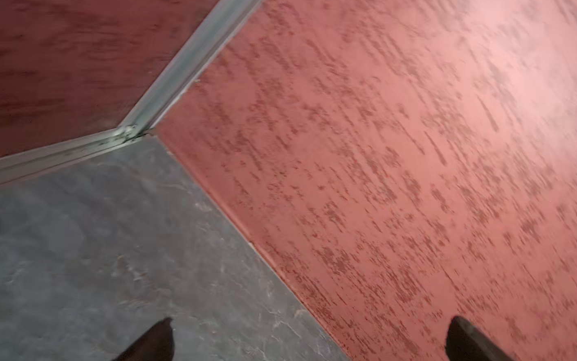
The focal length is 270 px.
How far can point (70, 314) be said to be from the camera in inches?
11.82

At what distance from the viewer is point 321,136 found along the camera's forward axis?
0.484 m

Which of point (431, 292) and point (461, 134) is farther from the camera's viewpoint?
point (431, 292)

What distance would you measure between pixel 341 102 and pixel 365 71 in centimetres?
6.0

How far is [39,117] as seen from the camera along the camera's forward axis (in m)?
0.359

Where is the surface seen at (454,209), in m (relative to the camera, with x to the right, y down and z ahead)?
(0.294, 0.048, 0.463)

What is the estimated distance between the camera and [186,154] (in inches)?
22.16

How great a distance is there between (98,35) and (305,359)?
54.6 cm

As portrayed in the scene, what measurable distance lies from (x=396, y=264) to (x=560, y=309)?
30.5 cm

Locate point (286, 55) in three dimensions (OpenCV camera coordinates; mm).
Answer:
(-1, -193, 454)

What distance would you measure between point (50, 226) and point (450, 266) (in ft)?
1.986

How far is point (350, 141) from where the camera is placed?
18.61 inches

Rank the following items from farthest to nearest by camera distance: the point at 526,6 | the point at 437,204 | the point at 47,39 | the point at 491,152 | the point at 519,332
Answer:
the point at 519,332
the point at 437,204
the point at 491,152
the point at 526,6
the point at 47,39

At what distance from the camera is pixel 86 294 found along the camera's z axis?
1.049 ft

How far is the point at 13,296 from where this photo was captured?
0.911ft

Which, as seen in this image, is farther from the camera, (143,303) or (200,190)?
(200,190)

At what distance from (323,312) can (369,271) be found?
0.148 meters

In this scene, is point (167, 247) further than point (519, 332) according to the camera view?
No

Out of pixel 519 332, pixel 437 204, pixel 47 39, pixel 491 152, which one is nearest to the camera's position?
pixel 47 39

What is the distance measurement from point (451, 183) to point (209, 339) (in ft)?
1.441

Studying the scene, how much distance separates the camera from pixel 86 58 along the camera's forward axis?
33.0 cm

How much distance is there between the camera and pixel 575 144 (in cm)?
38.4

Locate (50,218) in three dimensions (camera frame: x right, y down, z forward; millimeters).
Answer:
(-266, 40, 334)
